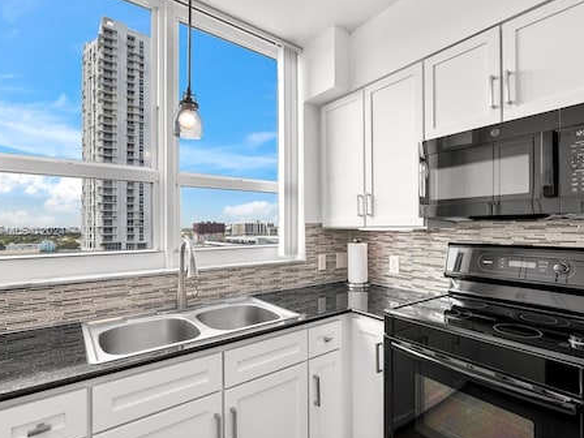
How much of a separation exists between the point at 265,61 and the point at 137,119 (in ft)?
3.31

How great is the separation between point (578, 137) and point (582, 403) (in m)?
0.90

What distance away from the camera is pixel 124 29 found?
197 centimetres

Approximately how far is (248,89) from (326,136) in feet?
2.03

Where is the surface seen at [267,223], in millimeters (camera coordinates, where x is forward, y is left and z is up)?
(2442, 161, -38)

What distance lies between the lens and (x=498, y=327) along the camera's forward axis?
1289mm

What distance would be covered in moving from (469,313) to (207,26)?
2178 millimetres

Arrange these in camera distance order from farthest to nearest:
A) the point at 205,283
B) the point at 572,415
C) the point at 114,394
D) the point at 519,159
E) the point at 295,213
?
the point at 295,213 > the point at 205,283 > the point at 519,159 > the point at 114,394 > the point at 572,415

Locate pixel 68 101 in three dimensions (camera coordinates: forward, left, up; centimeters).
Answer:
(180, 109, 58)

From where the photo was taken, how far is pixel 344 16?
212 centimetres

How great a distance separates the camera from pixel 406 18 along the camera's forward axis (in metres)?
1.89

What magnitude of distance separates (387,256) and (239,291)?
1040mm

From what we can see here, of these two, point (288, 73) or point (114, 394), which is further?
point (288, 73)

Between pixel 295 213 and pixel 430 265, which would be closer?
pixel 430 265

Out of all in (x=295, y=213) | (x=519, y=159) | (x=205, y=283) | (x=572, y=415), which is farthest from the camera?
(x=295, y=213)

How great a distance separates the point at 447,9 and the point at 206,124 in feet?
4.79

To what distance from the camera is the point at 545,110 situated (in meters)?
1.32

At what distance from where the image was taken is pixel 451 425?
1.30 metres

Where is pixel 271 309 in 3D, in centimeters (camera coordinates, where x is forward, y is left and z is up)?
(187, 10, -50)

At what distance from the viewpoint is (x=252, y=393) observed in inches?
57.3

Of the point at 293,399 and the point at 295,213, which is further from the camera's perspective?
the point at 295,213

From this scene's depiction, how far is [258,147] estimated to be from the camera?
7.92ft

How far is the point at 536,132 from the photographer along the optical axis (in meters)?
1.31
